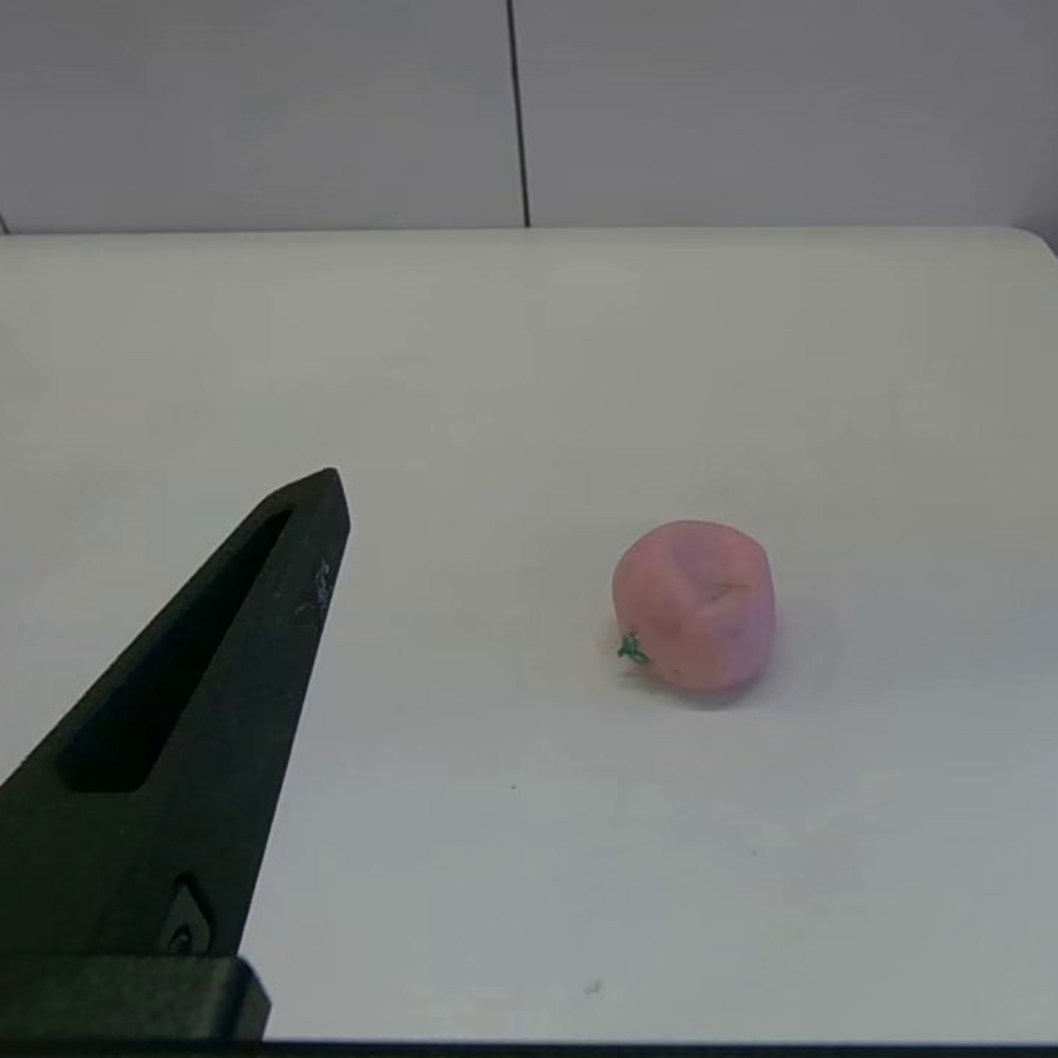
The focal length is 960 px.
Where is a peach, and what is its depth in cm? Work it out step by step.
Position in the image: (692, 582)
Endpoints: (693, 520), (693, 689)
Apparent size = 689 - 520 = 169 px
Real size ≈ 7.1 cm
Depth = focal length · real size / apparent size = 960 · 7.1 / 169 = 40.3 cm
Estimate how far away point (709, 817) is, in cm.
35.1
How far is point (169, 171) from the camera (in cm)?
70.1
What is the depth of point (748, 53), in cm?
62.6
